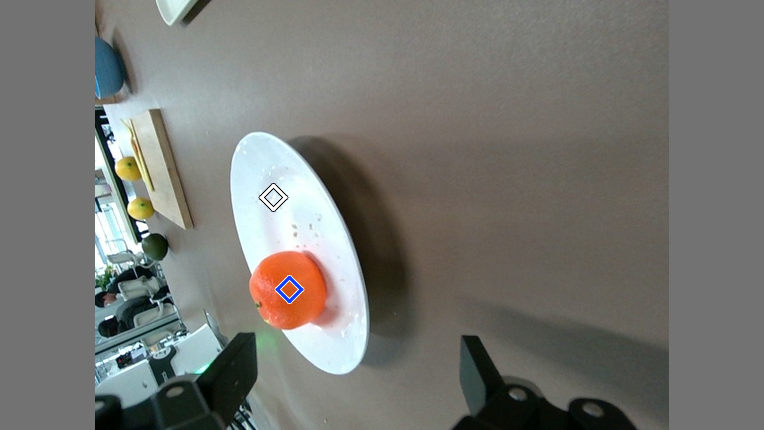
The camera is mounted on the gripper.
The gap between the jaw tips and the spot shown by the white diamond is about 0.22 metres.
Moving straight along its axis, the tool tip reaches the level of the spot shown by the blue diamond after 0.14 metres.
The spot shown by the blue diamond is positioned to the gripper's left.
